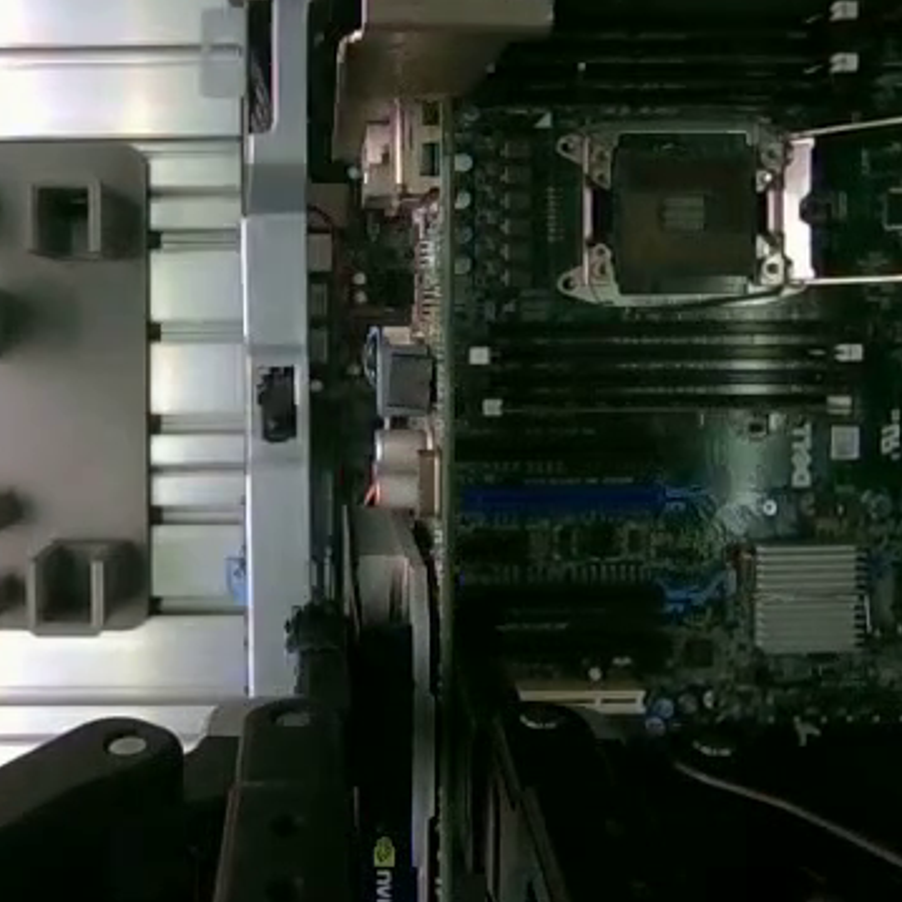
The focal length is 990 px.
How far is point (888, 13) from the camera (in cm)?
39.4
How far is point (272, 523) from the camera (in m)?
0.258
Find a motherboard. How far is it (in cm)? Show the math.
Pixel: (732, 345)
Opposite edges: (722, 110), (742, 722)
Size in pixels = sqrt((742 - 722)**2 + (722 - 110)**2) = 612 px
Actual size ~ 25.3 cm
Distance = focal length * actual size / size in pixels = 990 * 25.3 / 612 = 40.9 cm
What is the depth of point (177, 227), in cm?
42.3
